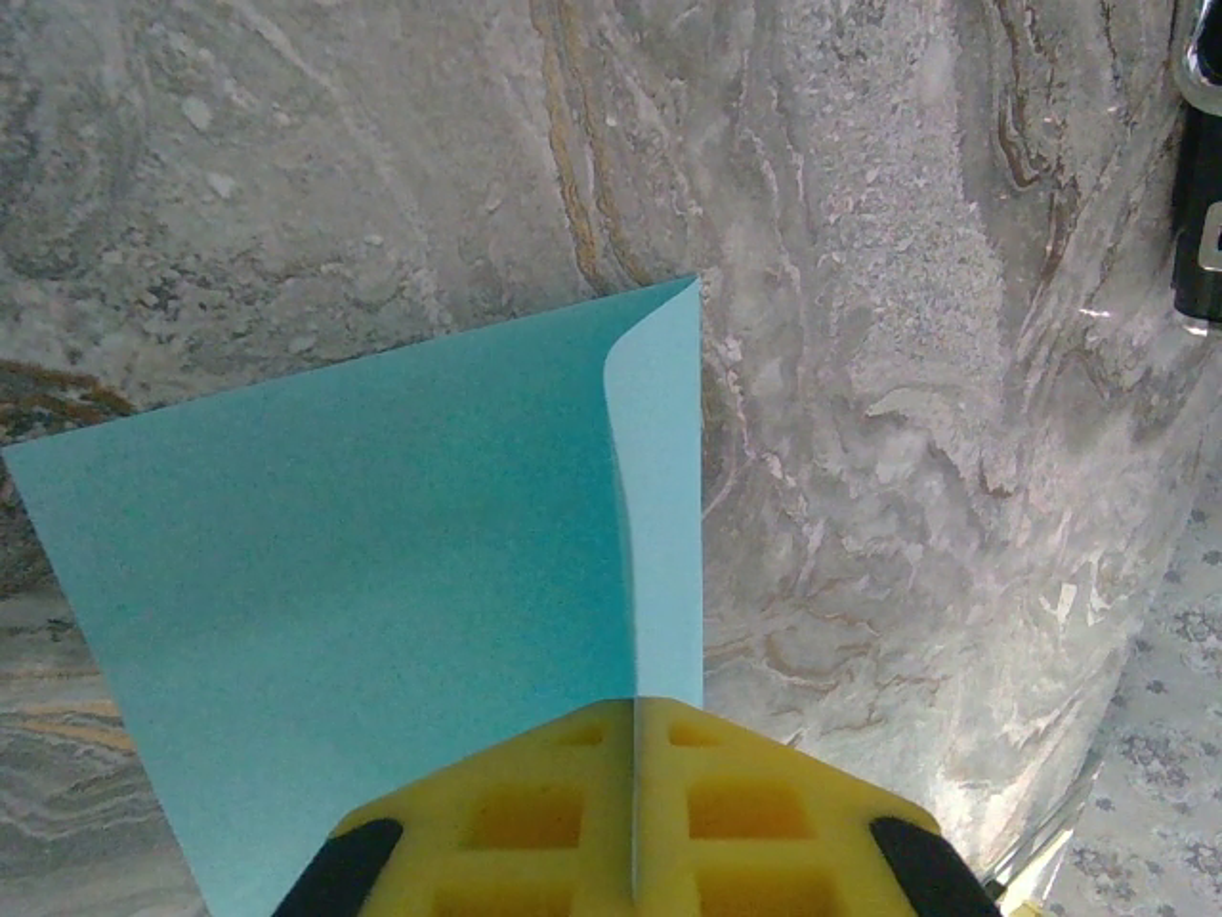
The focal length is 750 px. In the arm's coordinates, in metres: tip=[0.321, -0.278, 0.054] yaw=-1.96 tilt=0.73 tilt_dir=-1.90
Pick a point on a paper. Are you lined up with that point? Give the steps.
Paper: at (346, 574)
Where the gripper would land if lowered vertically: (479, 616)
Offset right in the picture ≈ -0.019 m
Offset up in the picture ≈ 0.016 m
Picture right, in the arm's axes = (cos(yaw), sin(yaw)) = (cos(-1.96), sin(-1.96)) = (-0.379, -0.925)
Picture up, in the arm's axes = (-sin(yaw), cos(yaw)) = (0.925, -0.379)
Move = offset right * picture right + offset up * picture up = -0.019 * (-0.379, -0.925) + 0.016 * (0.925, -0.379) = (0.022, 0.012) m
New position = tip + move = (0.321, -0.278) + (0.022, 0.012) = (0.343, -0.266) m
Length of the move = sqrt(0.022^2 + 0.012^2) = 0.025 m
Lined up (within 0.02 m)? 0.025 >= 0.02, so no
